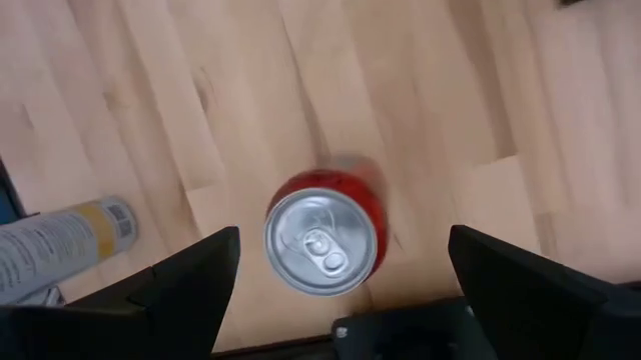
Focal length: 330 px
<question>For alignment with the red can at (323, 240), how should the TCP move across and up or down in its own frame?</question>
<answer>0.008 metres left, then 0.024 metres down.</answer>
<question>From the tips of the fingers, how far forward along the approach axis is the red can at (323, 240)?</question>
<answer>About 0.037 metres.</answer>
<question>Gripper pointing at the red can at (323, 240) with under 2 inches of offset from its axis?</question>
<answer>Yes</answer>
